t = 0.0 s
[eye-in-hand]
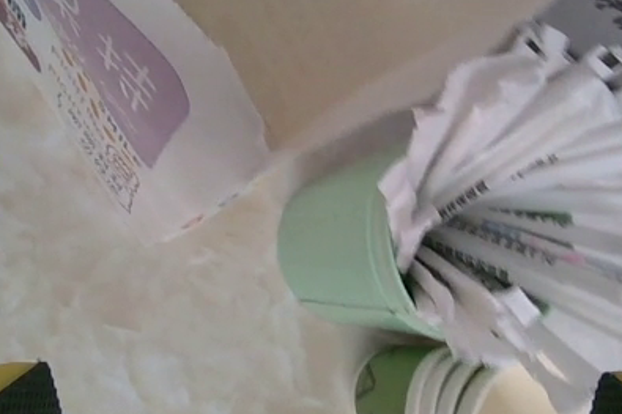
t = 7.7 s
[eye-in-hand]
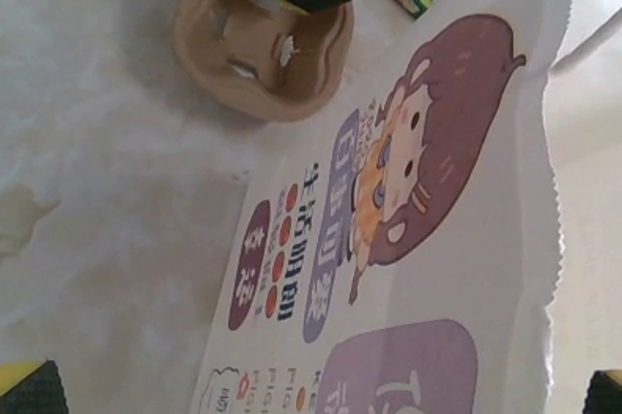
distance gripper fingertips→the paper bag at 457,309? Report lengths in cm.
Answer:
5.3
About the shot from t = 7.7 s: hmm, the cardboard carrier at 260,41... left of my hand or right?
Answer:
left
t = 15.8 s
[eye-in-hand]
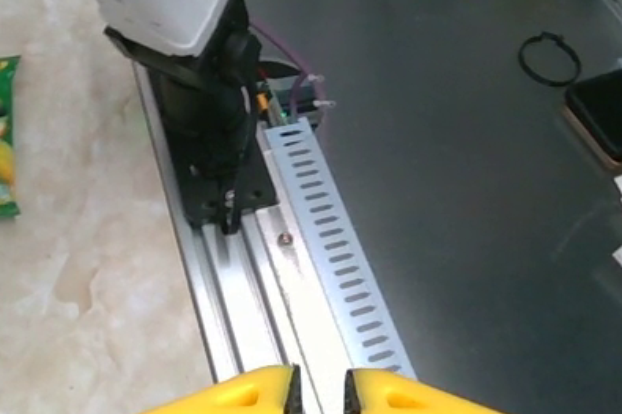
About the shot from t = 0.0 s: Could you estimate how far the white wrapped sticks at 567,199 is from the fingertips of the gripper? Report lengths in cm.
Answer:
23.4
